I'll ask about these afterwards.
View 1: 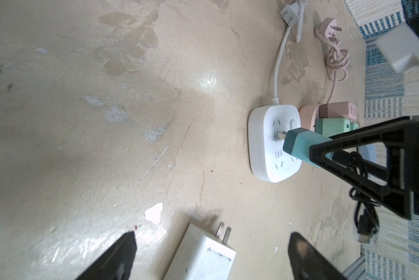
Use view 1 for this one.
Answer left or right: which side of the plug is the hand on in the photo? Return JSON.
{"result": "left"}
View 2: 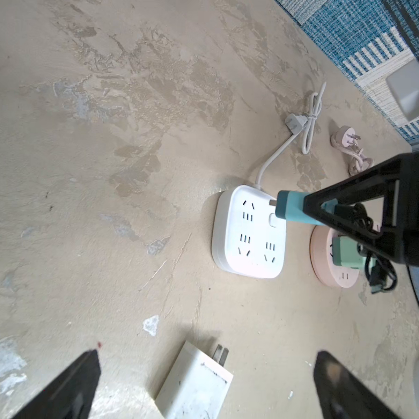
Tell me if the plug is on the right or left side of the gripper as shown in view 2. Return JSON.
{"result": "right"}
